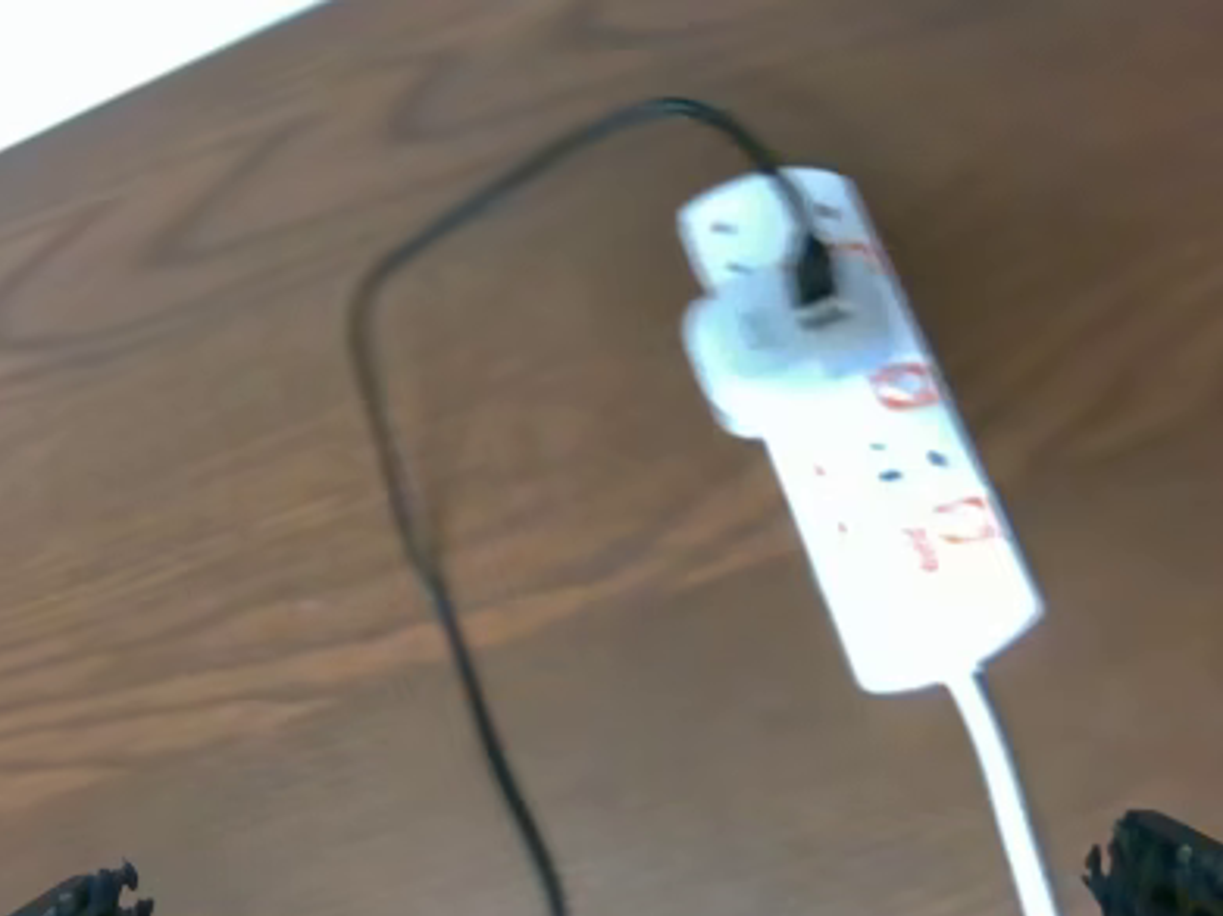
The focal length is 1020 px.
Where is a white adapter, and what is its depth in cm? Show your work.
Pixel: (821, 379)
Opposite edges: (857, 681), (1035, 598)
Size in the image = √((1035 - 857)² + (681 - 598)²) = 196 px
Real size ≈ 6.6 cm
Depth = focal length · real size / size in the image = 1020 · 6.6 / 196 = 34.3 cm
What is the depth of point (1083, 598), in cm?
35.7
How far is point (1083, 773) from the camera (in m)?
0.344
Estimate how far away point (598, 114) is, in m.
0.455
